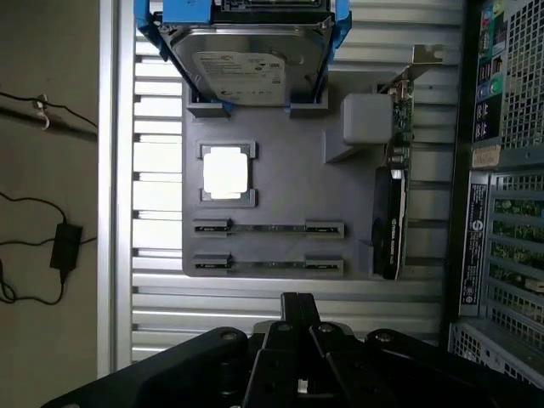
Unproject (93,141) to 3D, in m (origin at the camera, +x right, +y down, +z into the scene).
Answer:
(-0.625, -0.234, 1.170)

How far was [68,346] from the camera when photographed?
3.991ft

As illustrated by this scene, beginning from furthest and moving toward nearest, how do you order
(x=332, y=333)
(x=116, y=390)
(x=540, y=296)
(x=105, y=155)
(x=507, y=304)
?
(x=105, y=155)
(x=507, y=304)
(x=540, y=296)
(x=332, y=333)
(x=116, y=390)

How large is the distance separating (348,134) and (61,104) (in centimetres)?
132.1

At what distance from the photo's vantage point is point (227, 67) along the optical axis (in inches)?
9.16

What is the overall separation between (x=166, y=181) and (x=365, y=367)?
0.302 meters

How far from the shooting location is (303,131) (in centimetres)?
33.2

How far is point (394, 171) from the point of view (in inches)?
10.47

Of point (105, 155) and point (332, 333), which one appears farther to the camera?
point (105, 155)

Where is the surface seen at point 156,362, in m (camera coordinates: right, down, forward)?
(-0.030, 0.041, 0.087)

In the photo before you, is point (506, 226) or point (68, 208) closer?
point (506, 226)

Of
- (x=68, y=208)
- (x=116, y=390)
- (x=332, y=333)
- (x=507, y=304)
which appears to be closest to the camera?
(x=116, y=390)

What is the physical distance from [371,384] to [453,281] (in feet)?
0.980

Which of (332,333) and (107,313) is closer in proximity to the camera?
(332,333)

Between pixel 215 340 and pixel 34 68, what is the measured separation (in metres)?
1.481

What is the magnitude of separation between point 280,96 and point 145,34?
134 millimetres

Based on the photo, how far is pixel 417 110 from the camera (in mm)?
337

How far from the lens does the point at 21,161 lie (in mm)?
1182

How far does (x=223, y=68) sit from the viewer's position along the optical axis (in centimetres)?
23.5

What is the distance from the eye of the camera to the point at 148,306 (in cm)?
35.3

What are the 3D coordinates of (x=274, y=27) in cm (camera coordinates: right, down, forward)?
(0.2, -10.1, 18.6)

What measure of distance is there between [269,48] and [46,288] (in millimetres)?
1349

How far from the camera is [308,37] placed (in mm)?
193
